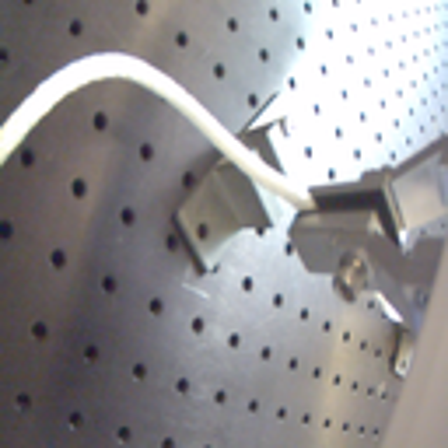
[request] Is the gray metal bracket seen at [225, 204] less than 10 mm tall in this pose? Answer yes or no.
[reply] No
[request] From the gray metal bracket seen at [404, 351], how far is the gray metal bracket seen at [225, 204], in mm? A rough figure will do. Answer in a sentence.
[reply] The distance separating the gray metal bracket seen at [404, 351] and the gray metal bracket seen at [225, 204] is roughly 215 mm.
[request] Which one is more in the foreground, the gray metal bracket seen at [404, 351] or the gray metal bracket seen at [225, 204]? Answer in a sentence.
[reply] Checking the gray metal bracket seen at [404, 351] against the gray metal bracket seen at [225, 204], the one with less depth is the gray metal bracket seen at [225, 204].
